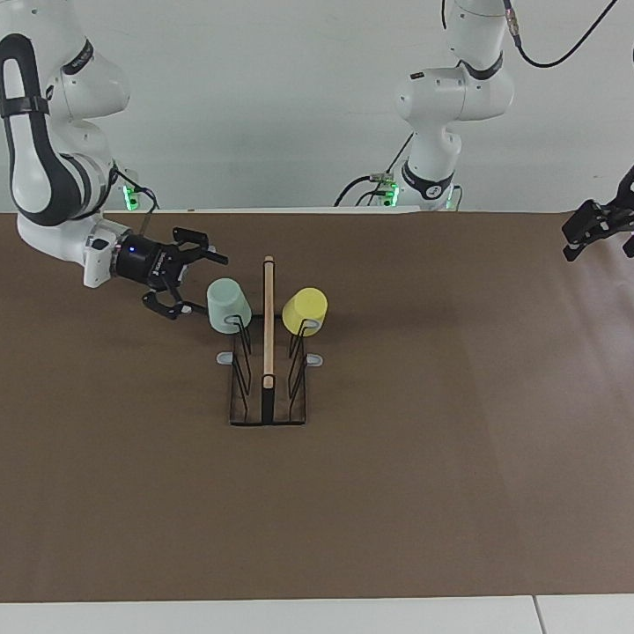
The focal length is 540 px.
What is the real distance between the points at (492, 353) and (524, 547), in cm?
35.1
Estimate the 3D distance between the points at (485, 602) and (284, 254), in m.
0.730
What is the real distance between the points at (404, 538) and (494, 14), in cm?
91.9
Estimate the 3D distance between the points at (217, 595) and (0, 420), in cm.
47.8
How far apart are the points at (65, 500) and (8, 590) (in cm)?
14.1
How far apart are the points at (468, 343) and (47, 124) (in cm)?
82.0
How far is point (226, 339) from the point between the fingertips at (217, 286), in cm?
18.1
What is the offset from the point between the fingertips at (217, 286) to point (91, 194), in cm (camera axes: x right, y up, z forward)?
-19.0, 13.9, -5.8
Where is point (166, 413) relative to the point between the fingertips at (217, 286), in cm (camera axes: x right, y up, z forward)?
-9.6, -22.0, 6.6
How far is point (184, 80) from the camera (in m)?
1.626
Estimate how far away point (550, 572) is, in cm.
81.1
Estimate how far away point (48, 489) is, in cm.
87.6
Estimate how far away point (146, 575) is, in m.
0.803
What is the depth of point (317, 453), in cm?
91.7
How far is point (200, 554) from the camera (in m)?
0.821
